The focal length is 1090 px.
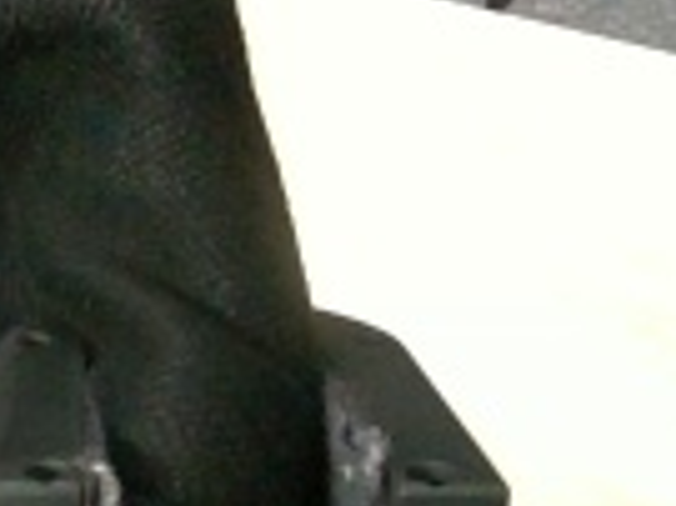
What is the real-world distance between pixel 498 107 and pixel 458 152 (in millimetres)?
25

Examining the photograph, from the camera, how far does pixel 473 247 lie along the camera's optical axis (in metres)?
0.44

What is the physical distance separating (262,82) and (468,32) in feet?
0.29

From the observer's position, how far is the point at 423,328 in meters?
0.43

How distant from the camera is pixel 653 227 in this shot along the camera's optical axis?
43.8 cm

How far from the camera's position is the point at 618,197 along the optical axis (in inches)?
17.56

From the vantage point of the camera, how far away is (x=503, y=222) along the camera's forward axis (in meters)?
0.45

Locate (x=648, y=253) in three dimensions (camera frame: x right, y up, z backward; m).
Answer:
(0.109, -0.002, -0.434)

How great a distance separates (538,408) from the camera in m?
0.41

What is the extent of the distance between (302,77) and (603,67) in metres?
0.12

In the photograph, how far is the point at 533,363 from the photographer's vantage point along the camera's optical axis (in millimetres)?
419

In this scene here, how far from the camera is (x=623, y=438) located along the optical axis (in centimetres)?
40.2

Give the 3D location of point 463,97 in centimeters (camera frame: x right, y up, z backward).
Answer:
(4.7, 6.2, -47.8)

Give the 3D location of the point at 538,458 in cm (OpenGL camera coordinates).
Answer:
(6.8, -7.3, -40.3)

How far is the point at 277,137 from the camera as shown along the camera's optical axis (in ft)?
1.58
